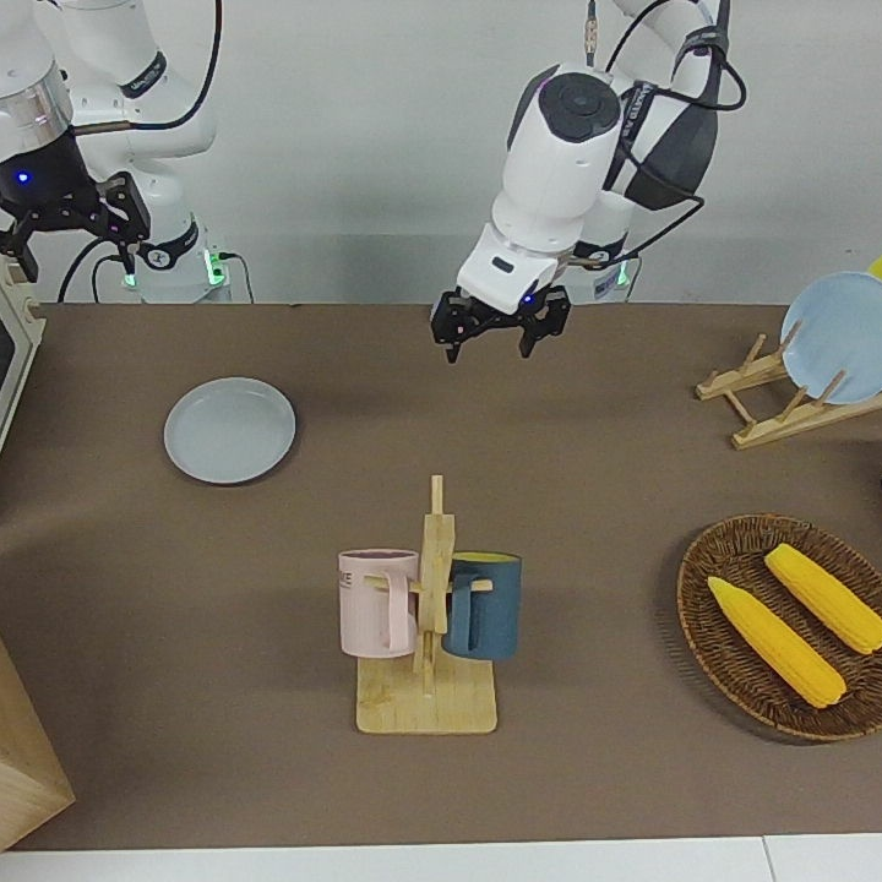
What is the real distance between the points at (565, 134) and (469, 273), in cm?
15.2
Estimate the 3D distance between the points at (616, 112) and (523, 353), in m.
0.336
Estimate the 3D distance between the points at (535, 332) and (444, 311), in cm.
11.8
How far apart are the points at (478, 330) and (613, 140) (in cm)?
26.3
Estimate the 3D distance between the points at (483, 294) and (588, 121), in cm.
17.4
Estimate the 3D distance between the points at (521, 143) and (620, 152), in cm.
10.8
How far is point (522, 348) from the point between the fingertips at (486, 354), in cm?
4.4
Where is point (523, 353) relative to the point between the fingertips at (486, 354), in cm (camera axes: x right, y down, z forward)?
4.4, -0.1, -0.4
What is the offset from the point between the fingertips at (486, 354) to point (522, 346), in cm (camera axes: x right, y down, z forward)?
4.3, -1.0, -0.1
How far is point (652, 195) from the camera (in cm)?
69.5
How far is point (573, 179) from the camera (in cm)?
62.7
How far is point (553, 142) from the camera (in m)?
0.610
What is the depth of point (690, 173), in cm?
67.5
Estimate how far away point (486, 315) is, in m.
0.820
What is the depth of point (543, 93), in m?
0.613
